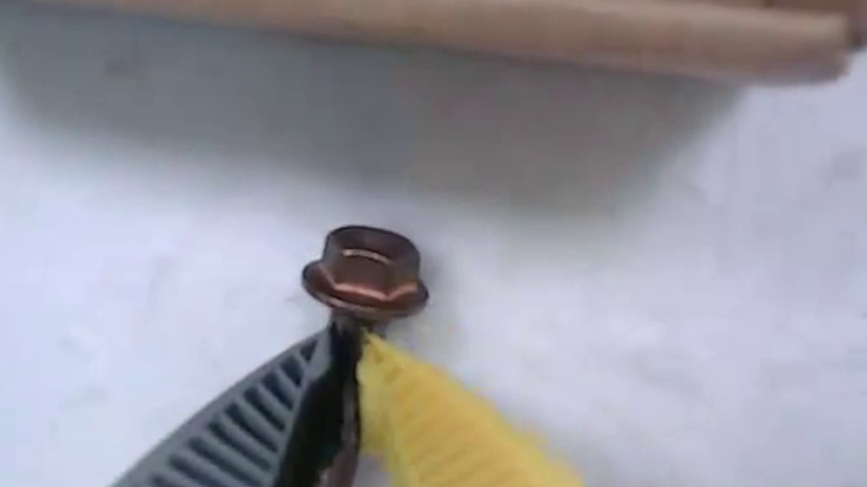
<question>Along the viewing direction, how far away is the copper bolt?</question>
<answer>0.115 m.</answer>
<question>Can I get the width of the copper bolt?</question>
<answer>0.018 m.</answer>
